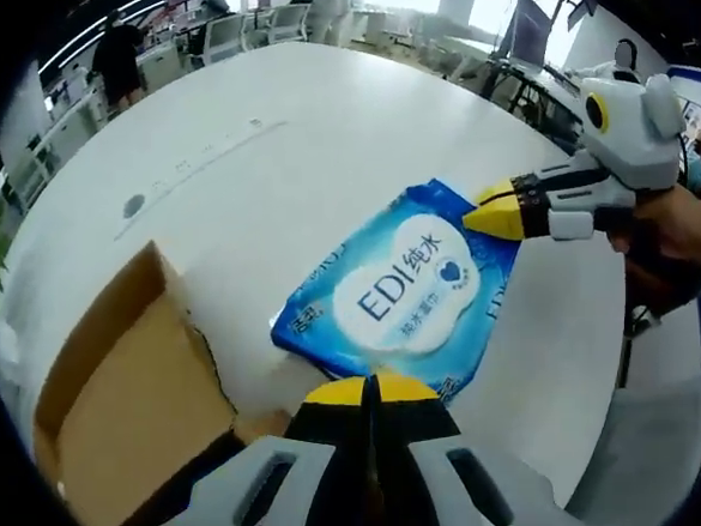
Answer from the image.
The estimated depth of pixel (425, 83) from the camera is 451 mm.
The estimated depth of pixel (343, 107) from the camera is 349 mm.
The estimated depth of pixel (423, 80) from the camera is 460 mm.
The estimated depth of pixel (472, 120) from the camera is 373 mm.
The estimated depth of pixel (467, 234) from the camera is 172 mm.
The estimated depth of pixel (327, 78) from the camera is 420 mm.
